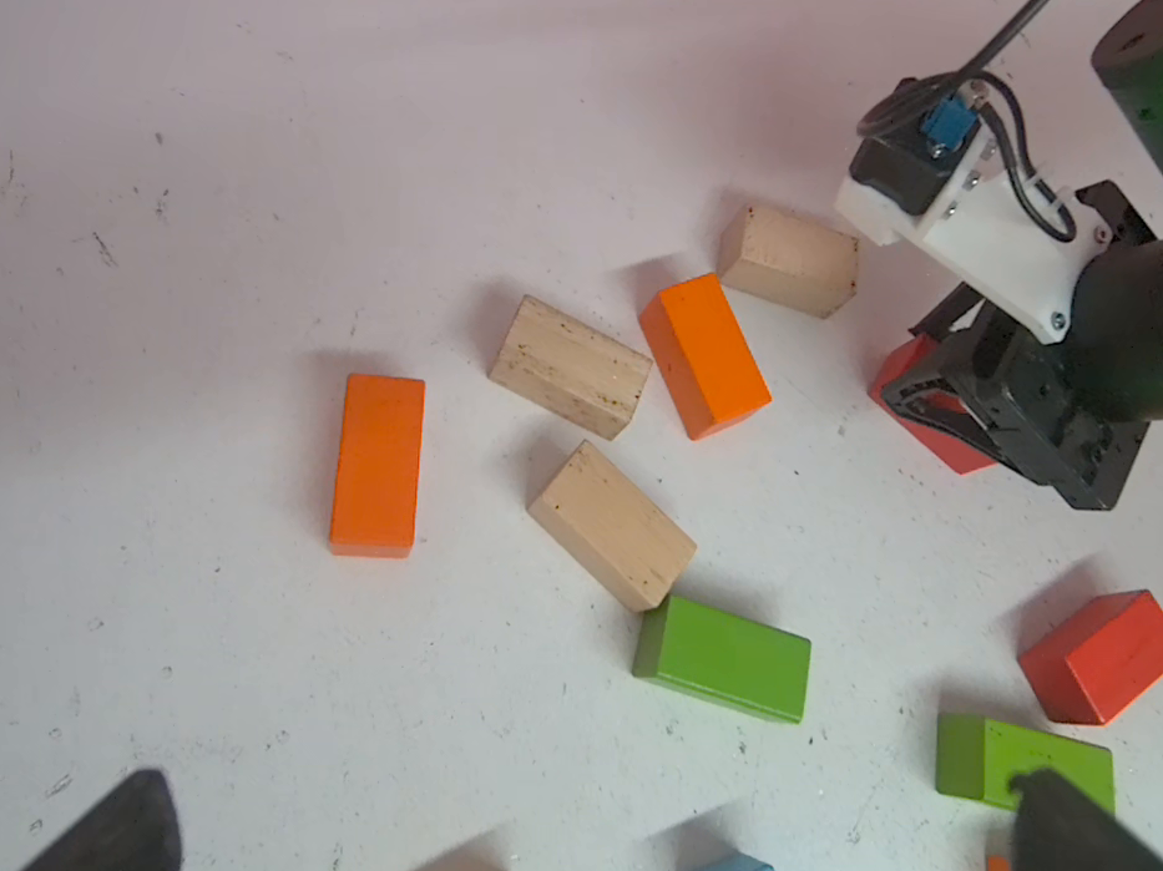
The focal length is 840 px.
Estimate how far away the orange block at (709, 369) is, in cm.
34.4
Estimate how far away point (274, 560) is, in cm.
31.3
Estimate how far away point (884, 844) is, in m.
0.333
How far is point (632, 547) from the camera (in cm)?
32.0
